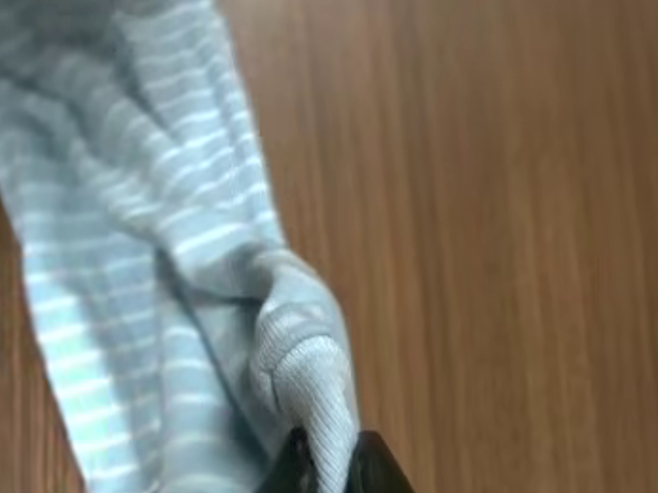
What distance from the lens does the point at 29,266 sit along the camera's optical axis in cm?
21.2

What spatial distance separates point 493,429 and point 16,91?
0.237 metres

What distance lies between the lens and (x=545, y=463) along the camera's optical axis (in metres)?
0.285

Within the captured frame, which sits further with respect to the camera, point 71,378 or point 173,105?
point 173,105

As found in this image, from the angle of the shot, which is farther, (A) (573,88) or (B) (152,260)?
(A) (573,88)

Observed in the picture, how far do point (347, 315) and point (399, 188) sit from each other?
6.1 centimetres

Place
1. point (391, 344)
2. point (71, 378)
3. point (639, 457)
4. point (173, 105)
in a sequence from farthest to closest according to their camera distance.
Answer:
point (639, 457), point (391, 344), point (173, 105), point (71, 378)

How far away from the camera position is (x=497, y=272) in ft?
0.936

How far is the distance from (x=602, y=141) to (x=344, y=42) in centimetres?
14.7

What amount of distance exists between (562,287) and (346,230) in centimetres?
11.5

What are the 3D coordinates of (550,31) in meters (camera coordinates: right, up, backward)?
(0.114, 0.111, -0.310)

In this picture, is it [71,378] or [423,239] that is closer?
[71,378]

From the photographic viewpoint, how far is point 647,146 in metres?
0.326

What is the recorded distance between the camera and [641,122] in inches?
12.84

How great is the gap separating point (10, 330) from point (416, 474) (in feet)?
0.553

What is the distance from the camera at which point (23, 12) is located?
0.710 feet

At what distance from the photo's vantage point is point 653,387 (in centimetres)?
31.1

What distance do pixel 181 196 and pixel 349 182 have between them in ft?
0.242

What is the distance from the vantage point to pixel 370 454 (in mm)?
82

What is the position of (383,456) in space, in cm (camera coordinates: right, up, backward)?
(0.7, -2.8, -8.2)

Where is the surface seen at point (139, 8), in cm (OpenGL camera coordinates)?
(-7.2, 9.1, -23.3)

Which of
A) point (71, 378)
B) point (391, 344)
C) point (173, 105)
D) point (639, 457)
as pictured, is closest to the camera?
point (71, 378)

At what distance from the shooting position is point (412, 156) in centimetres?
27.5
